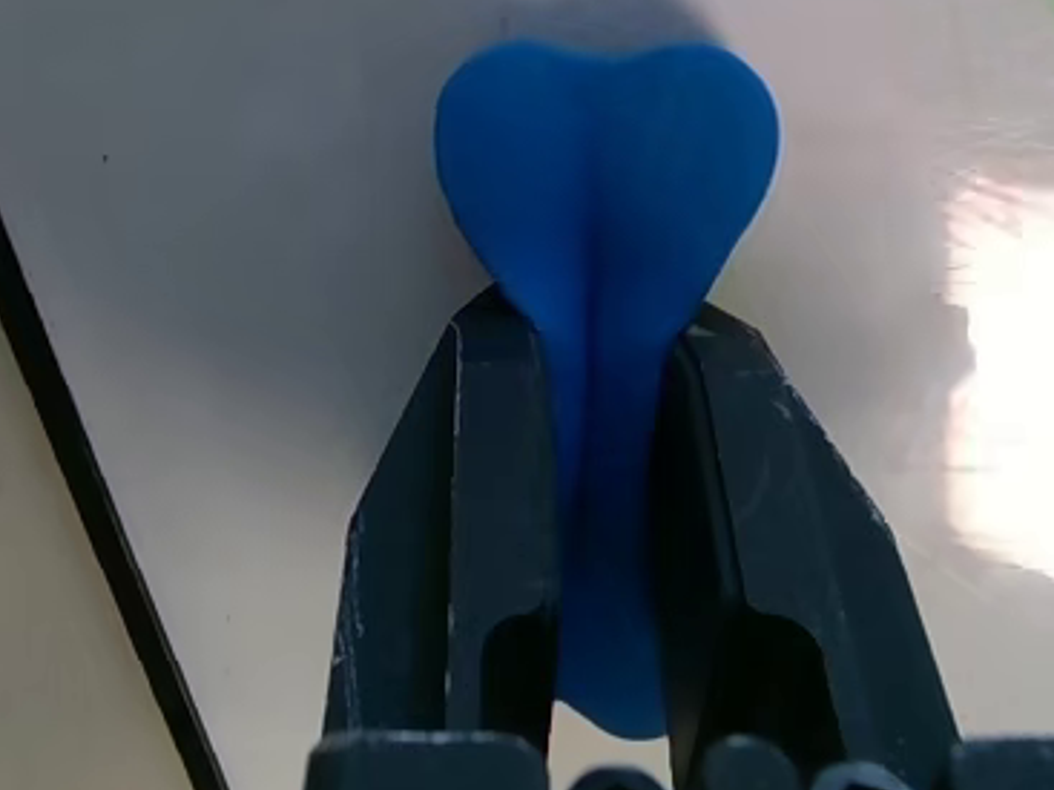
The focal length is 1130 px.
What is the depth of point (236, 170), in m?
0.129
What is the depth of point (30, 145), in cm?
13.0
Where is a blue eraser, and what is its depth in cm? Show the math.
Pixel: (604, 176)
Edge pixels: (605, 56), (605, 728)
Size in the image = 728 - 56 = 672 px
Physical size ≈ 6.5 cm
Depth = focal length * physical size / size in the image = 1130 * 6.5 / 672 = 10.9 cm
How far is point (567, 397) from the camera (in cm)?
10.7
